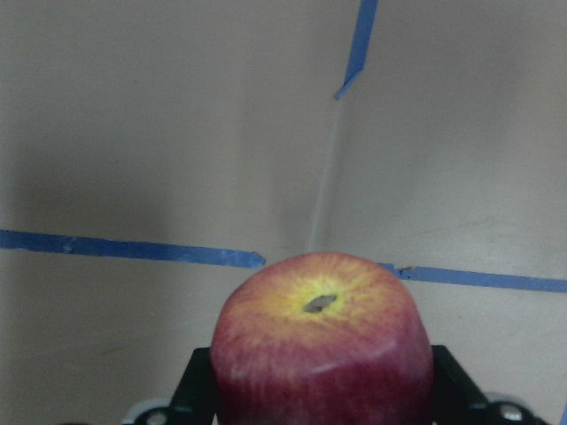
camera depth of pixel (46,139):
8.1in
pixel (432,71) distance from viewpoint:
9.5in
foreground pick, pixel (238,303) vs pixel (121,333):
Pixel (238,303)
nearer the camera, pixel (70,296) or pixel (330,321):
Pixel (330,321)
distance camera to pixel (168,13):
8.0in
